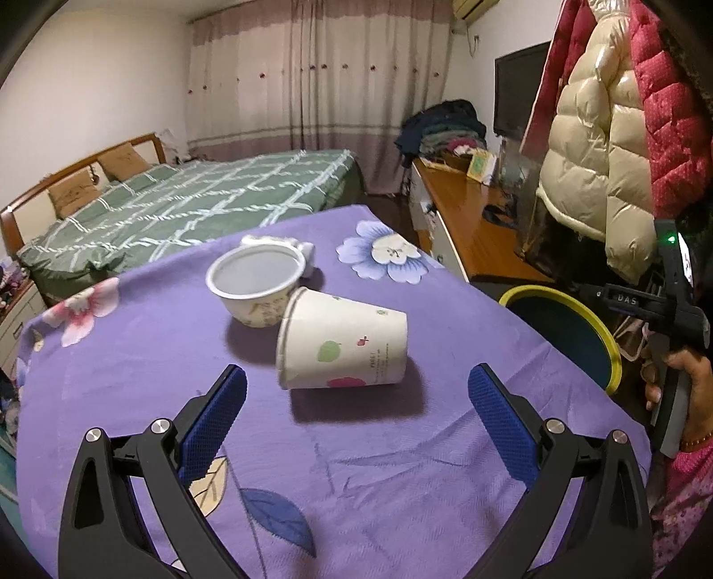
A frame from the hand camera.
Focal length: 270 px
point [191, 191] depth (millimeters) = 1337
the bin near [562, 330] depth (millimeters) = 391
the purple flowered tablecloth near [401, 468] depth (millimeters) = 153
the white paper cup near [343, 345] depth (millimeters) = 180
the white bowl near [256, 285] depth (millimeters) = 274
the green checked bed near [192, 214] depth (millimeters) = 1013
